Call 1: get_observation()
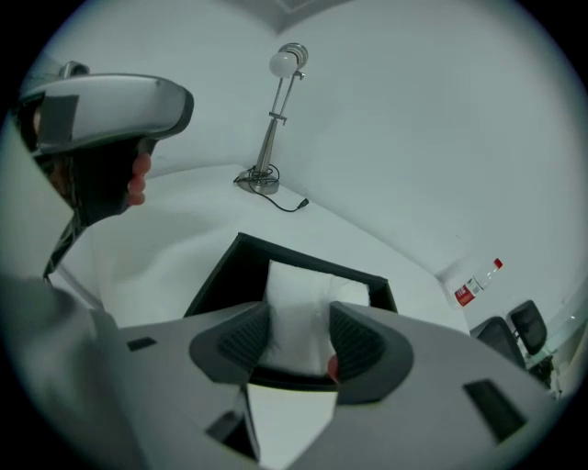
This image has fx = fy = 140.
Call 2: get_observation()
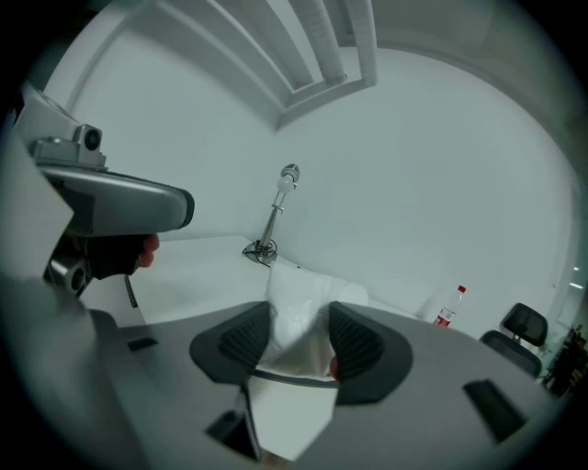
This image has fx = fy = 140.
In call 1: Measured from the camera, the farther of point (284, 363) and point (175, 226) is point (175, 226).
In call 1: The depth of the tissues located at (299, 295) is 112 millimeters.
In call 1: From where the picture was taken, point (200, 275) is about 189 millimeters away.
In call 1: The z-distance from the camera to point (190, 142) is 391 millimeters.
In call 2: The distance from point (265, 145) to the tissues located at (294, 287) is 859 millimeters.
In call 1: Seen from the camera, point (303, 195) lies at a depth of 558 millimeters.
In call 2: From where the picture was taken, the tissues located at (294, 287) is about 117 millimeters away.
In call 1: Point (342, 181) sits 463 millimeters from the camera.
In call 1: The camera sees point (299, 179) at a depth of 541 millimeters.
